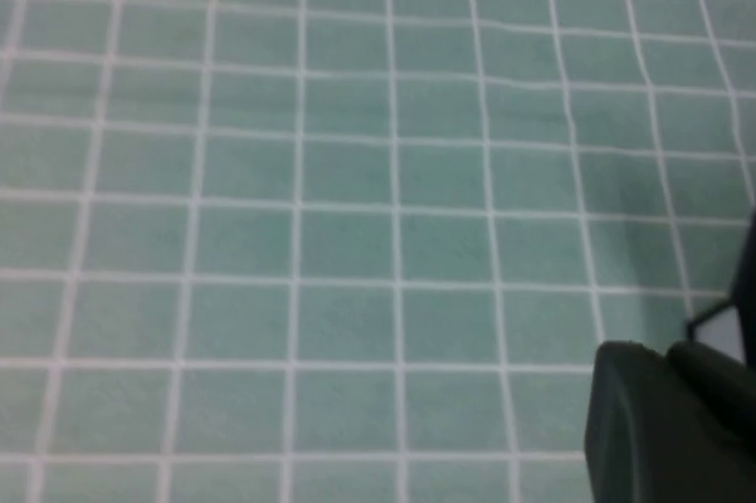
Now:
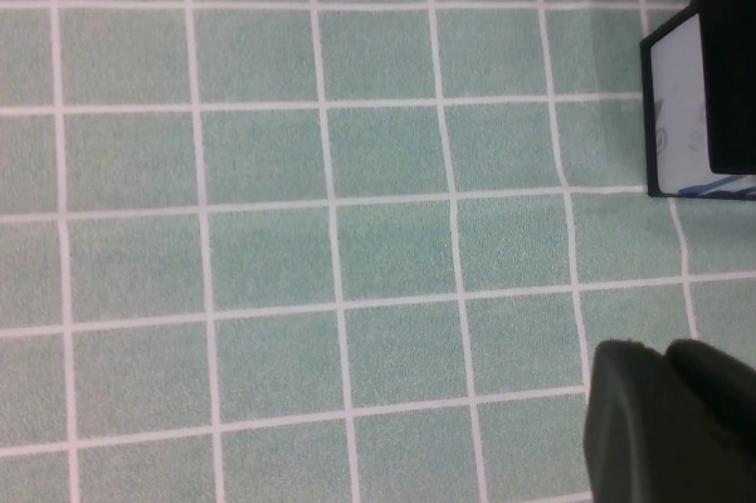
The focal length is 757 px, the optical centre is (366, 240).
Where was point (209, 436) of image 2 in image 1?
out of view
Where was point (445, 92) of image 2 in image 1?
[511, 361]
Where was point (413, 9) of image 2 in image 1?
[482, 288]
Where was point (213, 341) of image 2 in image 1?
out of view
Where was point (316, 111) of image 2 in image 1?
[397, 373]
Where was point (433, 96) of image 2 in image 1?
[500, 364]
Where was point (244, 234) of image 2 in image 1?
[328, 485]
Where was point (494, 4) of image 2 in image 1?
[554, 286]
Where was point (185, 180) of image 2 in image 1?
[280, 432]
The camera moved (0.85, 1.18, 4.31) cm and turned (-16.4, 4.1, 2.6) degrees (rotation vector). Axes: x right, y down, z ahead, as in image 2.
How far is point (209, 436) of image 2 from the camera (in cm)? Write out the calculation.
Match in image 1: out of view, so can't triangulate
Depth ~ 25.8 cm
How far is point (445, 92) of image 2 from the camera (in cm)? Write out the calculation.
Match in image 1: (511, 361)
Lens distortion: small
Without the rotation = (511, 361) rotated by (16.4, -4.1, -2.6) degrees = (455, 137)
Parallax in y = 137 - 92 = 45 px
Pixels from centre = 137 - 240 = -103 px
Depth = (focal length * move down - pixels from centre * move ahead) / parallax = (757 * 1.18 - (-103) * 4.31) / 45 = (893.26 - (-443.93)) / 45 = 1337.19 / 45 = 29.7 cm
